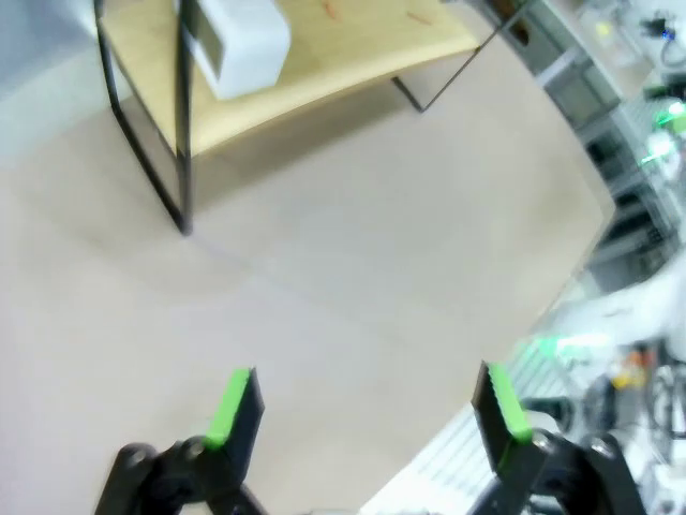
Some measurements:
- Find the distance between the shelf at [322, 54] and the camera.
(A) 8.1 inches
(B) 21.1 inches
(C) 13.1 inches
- C
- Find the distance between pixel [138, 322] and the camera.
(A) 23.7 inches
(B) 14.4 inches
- B
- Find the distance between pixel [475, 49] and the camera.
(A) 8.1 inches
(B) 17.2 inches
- B
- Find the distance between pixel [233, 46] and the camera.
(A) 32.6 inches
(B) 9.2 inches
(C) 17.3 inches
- B
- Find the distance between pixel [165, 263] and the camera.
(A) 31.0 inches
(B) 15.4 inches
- B
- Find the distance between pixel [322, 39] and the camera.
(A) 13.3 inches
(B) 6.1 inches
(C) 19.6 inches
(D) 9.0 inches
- A
